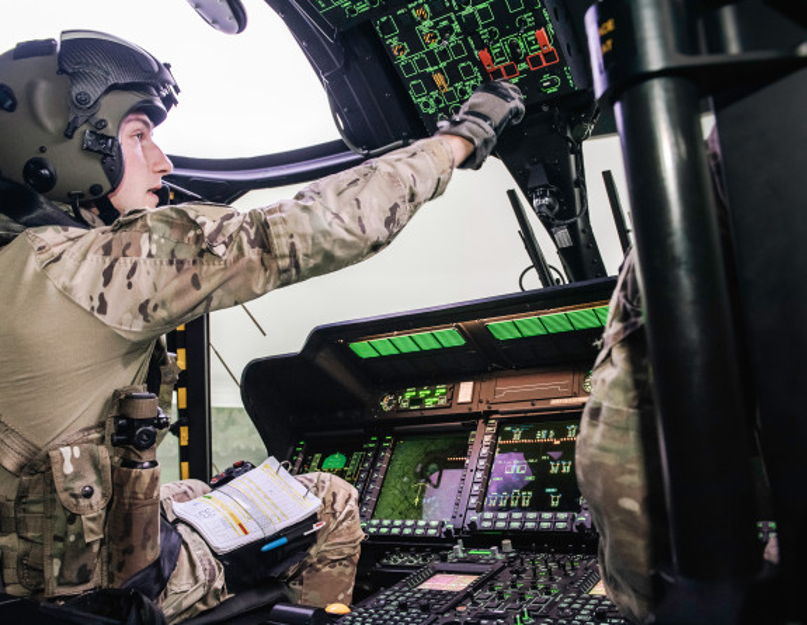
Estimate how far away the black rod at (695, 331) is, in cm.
46.9
